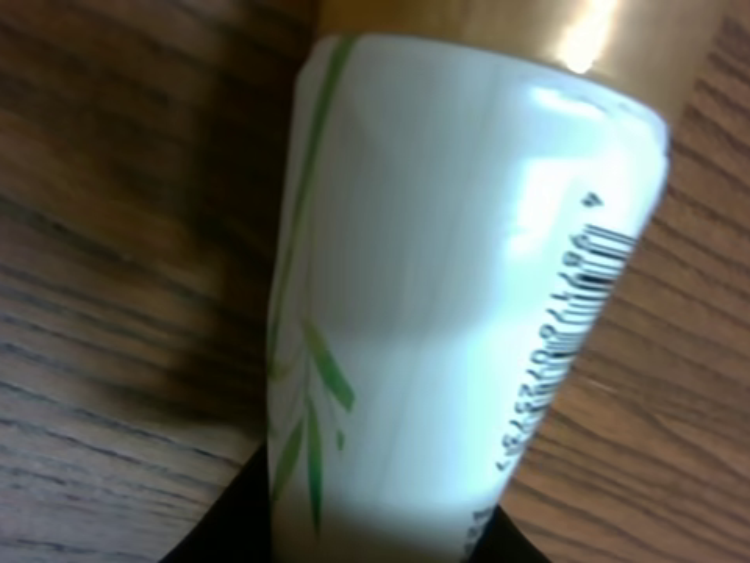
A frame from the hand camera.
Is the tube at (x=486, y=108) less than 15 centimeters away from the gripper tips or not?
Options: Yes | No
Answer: Yes
